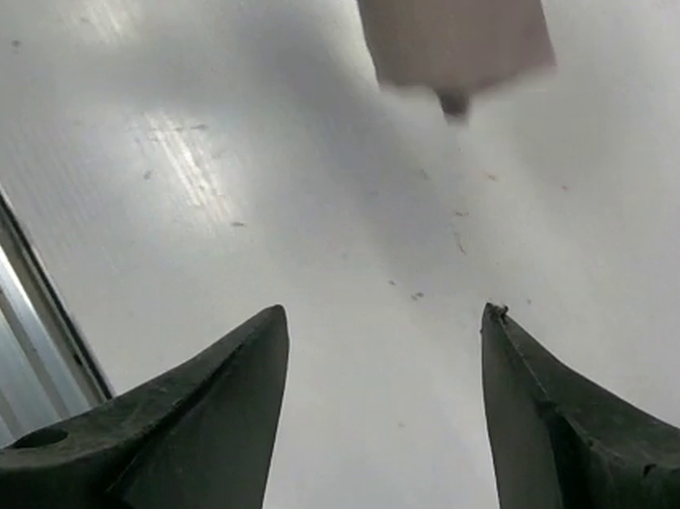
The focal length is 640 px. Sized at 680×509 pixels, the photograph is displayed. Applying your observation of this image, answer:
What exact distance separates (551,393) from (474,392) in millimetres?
278

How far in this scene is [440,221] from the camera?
35.4 cm

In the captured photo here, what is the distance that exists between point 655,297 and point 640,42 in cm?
14.4

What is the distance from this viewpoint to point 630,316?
1.138ft

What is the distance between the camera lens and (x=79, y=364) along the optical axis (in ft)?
1.245

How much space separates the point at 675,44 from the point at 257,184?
0.818 feet

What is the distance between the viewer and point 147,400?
0.095 meters

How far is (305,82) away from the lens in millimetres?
357

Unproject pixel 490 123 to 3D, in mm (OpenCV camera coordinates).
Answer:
(85, -74, 348)

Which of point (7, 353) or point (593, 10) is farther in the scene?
point (7, 353)

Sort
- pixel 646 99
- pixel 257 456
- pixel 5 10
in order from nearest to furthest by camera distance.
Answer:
pixel 257 456
pixel 646 99
pixel 5 10

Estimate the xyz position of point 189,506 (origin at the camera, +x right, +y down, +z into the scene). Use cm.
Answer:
(-2.0, 3.4, 8.8)

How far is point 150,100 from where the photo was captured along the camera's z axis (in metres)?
0.366

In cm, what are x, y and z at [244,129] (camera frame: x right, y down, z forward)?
(-5.3, -7.0, 36.2)

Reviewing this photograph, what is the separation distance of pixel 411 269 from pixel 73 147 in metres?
0.204

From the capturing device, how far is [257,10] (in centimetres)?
35.8

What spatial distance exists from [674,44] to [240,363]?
1.091 ft

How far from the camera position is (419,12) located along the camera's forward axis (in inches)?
6.02

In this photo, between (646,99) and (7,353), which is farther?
(7,353)

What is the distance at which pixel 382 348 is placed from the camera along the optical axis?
36.2cm

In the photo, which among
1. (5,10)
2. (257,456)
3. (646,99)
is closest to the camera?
(257,456)

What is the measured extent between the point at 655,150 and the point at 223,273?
0.254 metres

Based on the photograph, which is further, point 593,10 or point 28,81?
point 28,81
